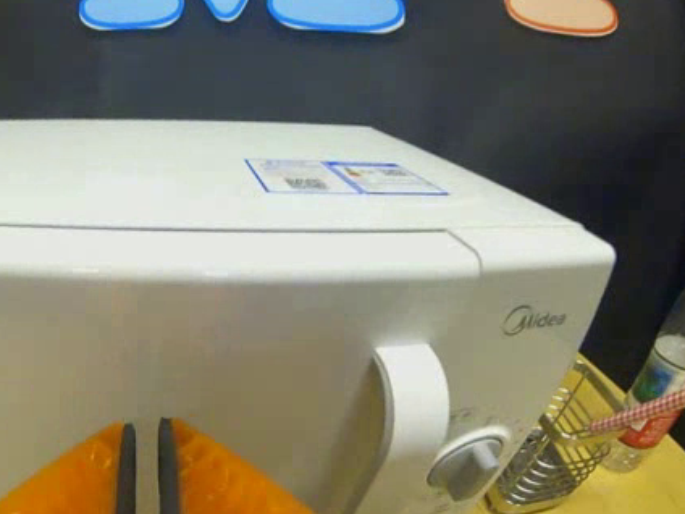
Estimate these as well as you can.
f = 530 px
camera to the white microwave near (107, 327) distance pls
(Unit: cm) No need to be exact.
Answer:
13 cm
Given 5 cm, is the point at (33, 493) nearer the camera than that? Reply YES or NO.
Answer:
NO
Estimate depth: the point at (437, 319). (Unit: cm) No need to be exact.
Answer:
16 cm
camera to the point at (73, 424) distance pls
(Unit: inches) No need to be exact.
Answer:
6 in
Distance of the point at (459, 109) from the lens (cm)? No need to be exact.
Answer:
55 cm
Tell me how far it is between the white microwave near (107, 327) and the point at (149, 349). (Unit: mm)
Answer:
14 mm
